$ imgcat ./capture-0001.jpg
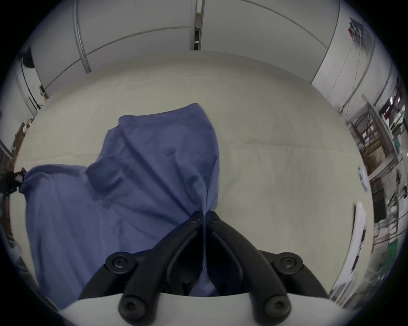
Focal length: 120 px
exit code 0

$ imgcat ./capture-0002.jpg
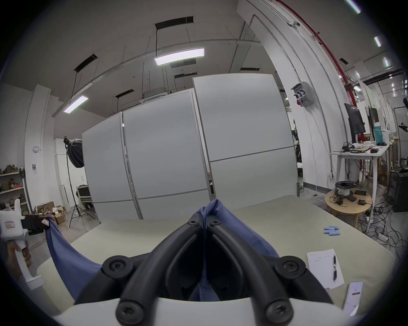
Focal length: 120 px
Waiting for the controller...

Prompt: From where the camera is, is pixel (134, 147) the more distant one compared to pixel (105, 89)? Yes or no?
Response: no

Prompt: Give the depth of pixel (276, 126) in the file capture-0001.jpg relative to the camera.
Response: It's roughly 34.6 centimetres from the lens.

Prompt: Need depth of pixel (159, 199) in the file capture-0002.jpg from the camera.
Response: Its depth is about 142.7 centimetres.

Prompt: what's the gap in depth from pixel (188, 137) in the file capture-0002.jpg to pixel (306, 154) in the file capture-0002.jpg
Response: Looks like 38.8 centimetres.

